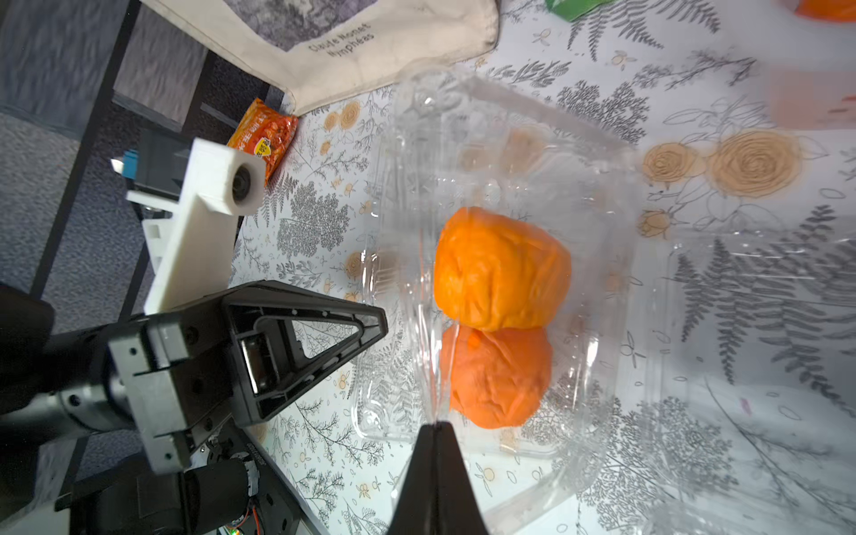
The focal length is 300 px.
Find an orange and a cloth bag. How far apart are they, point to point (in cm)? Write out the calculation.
Orange: pixel (500, 264), depth ≈ 15.6 cm
Cloth bag: pixel (325, 49), depth ≈ 36.8 cm
Difference in the image plane ≈ 30.0 cm
Depth difference = 36.8 − 15.6 = 21.2 cm
Total distance = √(difference in the image plane² + depth difference²) = √(30.0² + 21.2²) = 36.7 cm
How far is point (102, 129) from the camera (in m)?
0.41
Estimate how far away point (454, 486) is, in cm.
6.8
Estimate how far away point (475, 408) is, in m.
0.17
